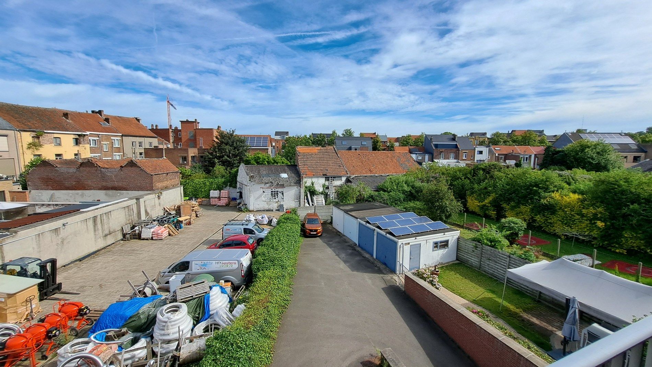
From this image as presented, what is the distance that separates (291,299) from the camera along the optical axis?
38.9 feet

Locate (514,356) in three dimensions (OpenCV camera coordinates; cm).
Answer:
(466, 426, 739)

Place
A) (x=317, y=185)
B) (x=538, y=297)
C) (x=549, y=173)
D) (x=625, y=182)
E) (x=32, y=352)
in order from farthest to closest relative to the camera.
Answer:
1. (x=317, y=185)
2. (x=549, y=173)
3. (x=625, y=182)
4. (x=538, y=297)
5. (x=32, y=352)

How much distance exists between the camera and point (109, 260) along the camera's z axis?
16.5 meters

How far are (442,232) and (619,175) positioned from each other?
34.6 ft

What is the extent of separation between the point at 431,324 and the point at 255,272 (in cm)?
667

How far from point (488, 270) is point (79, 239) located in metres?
21.7

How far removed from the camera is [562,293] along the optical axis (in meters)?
9.78

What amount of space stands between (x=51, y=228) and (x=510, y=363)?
1985 cm

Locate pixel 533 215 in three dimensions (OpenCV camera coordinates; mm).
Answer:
(14712, 2284, 21172)

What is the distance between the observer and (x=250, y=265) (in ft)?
44.1

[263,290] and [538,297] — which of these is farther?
[538,297]

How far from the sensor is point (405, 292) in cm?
1276

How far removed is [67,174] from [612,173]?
39.8m

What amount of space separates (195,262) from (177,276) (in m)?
0.83

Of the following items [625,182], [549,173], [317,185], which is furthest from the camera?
[317,185]

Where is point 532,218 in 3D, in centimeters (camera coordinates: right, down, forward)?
(1485, 252, 2155)

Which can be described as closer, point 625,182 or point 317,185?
point 625,182

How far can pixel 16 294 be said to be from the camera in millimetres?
10039

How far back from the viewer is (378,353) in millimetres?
8734

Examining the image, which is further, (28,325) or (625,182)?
(625,182)

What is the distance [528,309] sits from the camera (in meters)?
11.7

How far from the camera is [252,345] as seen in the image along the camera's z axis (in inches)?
289
